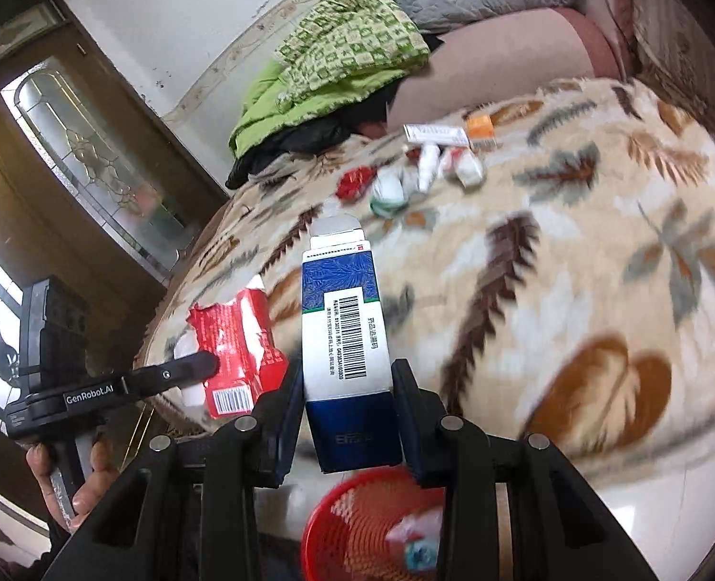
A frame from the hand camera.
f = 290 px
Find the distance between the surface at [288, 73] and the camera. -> Depth: 74.9 cm.
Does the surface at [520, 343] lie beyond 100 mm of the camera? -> yep
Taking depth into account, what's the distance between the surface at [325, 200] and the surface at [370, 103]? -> They're about 35.6 cm apart.
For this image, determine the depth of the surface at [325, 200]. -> It's roughly 57.0 cm from the lens.
